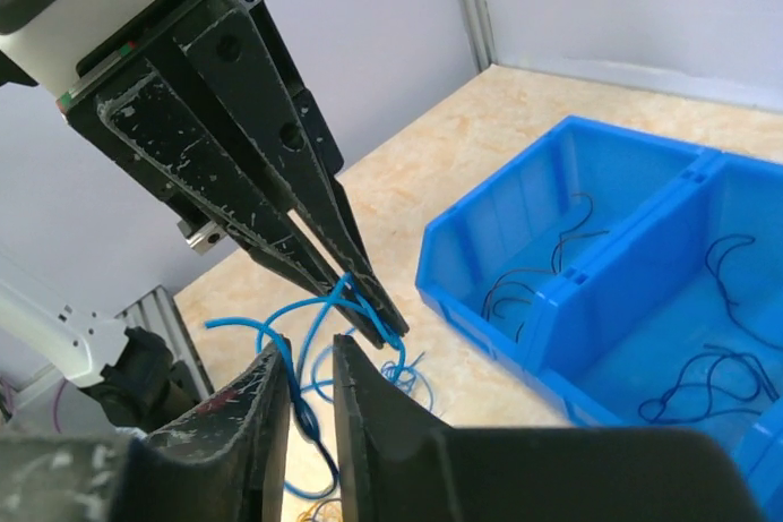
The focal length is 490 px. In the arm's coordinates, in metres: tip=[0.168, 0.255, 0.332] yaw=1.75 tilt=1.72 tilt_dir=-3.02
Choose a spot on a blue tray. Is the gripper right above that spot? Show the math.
Blue tray: pixel (595, 323)
Spot straight below the gripper: below the image
Error right in the image ≈ 0.140 m
Error up in the image ≈ 0.178 m
Image right, in the arm's axes = (cos(yaw), sin(yaw)) = (cos(1.75), sin(1.75)) = (-0.178, 0.984)
Image up, in the arm's axes = (-sin(yaw), cos(yaw)) = (-0.984, -0.178)
Move = error right * image right + error up * image up = 0.140 * (-0.178, 0.984) + 0.178 * (-0.984, -0.178) = (-0.200, 0.106) m
Goal = tip + move = (0.168, 0.255) + (-0.200, 0.106) = (-0.032, 0.361) m
Length of the move = sqrt((-0.200)^2 + 0.106^2) = 0.226 m
Lined up (within 0.02 m)? 0.226 >= 0.02, so no
